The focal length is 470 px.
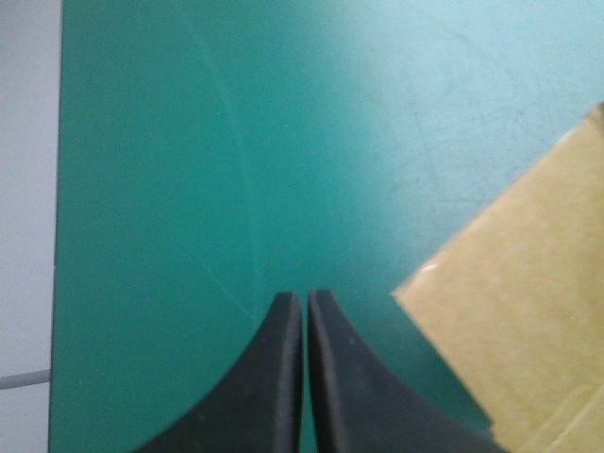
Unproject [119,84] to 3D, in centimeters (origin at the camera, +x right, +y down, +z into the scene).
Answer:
(-17.9, -12.0, 47.2)

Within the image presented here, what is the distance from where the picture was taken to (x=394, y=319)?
339 mm

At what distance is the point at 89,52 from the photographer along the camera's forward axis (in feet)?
1.632

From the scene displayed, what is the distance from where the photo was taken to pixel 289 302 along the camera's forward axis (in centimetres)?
10.9

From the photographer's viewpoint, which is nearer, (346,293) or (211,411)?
(211,411)

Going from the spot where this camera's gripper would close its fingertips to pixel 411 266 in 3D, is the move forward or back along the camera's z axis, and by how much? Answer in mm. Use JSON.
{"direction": "forward", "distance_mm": 226}

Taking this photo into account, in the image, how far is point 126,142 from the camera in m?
0.448

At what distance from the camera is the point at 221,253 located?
388 millimetres

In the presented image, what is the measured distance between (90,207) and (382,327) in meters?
0.286

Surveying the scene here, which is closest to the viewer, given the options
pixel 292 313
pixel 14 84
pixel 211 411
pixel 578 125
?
pixel 211 411

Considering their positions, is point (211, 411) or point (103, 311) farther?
point (103, 311)

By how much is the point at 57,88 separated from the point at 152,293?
0.257 metres

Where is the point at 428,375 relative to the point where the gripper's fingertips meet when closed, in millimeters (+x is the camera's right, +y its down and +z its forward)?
(88, 86, 202)

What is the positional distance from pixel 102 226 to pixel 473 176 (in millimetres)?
321

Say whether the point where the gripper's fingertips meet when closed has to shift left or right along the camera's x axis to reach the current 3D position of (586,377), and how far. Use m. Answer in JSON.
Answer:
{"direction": "right", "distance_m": 0.174}

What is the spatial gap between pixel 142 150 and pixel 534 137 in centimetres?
33.4

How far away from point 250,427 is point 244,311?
12.25 inches

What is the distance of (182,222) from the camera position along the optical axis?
406mm

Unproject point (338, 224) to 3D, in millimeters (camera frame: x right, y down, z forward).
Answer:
(32, 16, 370)

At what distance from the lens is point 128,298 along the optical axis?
39.7 centimetres

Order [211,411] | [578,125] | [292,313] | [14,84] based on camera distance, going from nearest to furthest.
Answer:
[211,411] < [292,313] < [578,125] < [14,84]

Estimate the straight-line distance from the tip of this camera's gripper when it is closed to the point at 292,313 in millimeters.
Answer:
19

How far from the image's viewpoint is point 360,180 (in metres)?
0.375

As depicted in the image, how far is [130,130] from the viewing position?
45.1 cm

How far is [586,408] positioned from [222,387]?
29.2 centimetres

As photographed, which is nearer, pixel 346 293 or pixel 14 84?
pixel 346 293

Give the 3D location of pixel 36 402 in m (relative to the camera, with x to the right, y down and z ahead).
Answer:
(-0.218, 0.166, 0.393)
